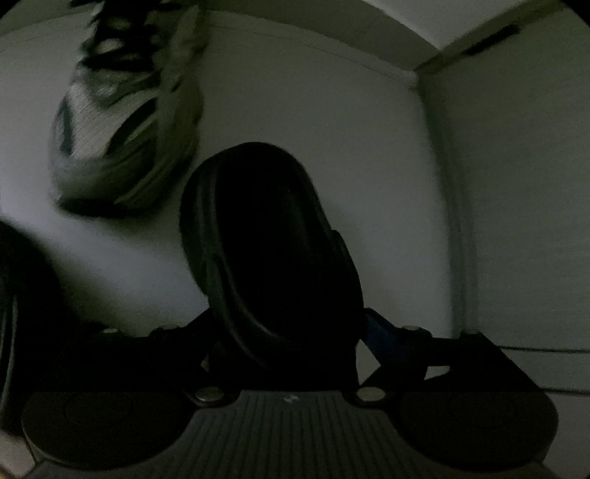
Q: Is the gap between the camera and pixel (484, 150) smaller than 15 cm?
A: nope
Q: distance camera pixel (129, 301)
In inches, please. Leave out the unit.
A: 6.4
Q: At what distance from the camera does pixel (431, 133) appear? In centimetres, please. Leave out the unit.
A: 34.5
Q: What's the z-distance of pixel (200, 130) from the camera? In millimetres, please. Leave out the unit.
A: 200
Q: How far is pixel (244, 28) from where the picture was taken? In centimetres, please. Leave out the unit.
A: 22.5
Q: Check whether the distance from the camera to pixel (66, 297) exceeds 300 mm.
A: nope
